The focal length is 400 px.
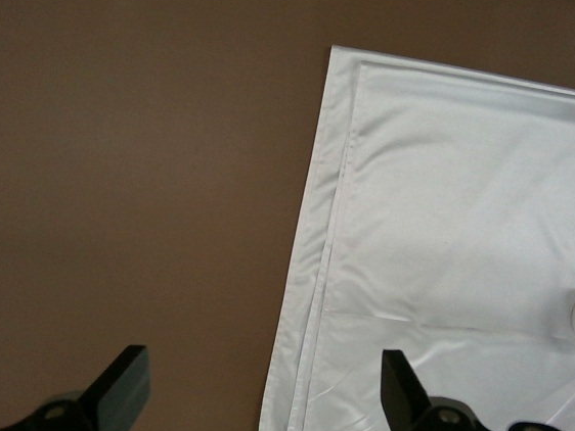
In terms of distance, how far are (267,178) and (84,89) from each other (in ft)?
0.939

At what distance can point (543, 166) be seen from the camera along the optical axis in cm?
55.8

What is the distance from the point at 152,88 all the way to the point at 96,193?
6.68 inches

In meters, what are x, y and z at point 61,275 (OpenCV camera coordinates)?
(-0.326, 0.087, 0.571)

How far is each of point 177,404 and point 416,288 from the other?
391mm

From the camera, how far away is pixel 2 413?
0.582 m

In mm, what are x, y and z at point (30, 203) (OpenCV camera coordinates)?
(-368, -17, 566)

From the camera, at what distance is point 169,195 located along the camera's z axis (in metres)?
0.566

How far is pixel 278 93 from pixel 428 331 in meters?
0.404

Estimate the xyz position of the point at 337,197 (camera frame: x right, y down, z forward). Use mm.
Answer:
(70, -25, 561)

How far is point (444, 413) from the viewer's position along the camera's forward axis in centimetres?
10.3

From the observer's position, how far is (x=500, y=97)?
0.552m

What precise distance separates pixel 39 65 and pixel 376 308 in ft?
1.929

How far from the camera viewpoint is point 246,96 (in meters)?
0.558

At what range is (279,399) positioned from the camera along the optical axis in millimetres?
578

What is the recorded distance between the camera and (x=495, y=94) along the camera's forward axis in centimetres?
55.2

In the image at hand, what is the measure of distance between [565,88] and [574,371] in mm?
412

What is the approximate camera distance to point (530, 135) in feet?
1.822
